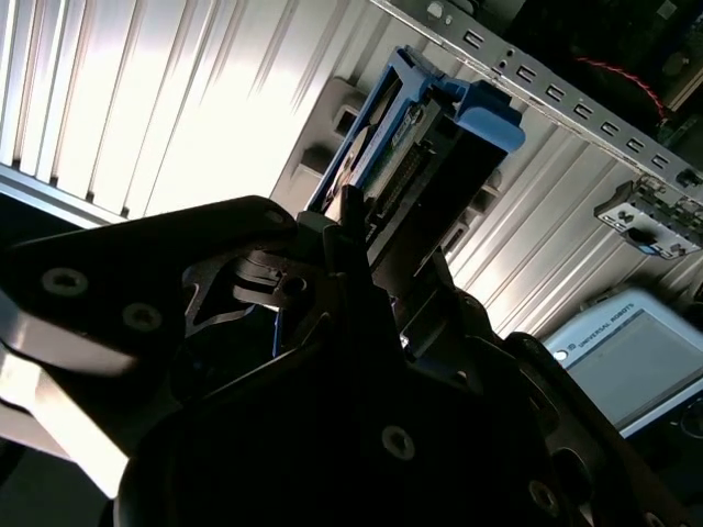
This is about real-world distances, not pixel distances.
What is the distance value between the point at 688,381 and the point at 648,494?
652mm

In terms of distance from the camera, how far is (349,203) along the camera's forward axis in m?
0.14

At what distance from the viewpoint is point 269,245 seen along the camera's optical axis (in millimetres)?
104

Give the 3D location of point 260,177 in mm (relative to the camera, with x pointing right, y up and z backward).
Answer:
(-96, 91, -469)

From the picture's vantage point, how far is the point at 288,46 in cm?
40.2

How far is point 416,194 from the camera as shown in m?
0.13

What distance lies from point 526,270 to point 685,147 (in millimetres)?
197

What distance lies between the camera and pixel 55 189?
0.48 meters

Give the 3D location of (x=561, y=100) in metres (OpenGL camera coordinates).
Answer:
(0.127, 0.097, -0.259)

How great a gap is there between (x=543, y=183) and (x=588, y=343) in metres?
0.22

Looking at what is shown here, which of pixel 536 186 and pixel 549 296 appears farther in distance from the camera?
pixel 549 296

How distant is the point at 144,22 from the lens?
393 millimetres

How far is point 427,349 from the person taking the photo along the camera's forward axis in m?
0.12

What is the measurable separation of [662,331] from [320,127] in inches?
18.87

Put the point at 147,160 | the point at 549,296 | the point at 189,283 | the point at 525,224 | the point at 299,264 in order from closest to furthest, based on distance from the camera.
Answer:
the point at 189,283, the point at 299,264, the point at 147,160, the point at 525,224, the point at 549,296

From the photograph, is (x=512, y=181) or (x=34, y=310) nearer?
(x=34, y=310)

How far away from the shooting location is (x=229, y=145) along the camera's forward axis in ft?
1.48

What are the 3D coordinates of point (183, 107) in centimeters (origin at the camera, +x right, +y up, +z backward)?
(-16.6, 15.4, -43.2)

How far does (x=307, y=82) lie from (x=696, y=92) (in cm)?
36.2

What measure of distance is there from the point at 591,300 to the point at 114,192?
58.1cm

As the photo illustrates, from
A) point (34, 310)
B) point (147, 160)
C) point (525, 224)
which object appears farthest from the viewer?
point (525, 224)

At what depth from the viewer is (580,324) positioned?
0.53m

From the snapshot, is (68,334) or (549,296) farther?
(549,296)
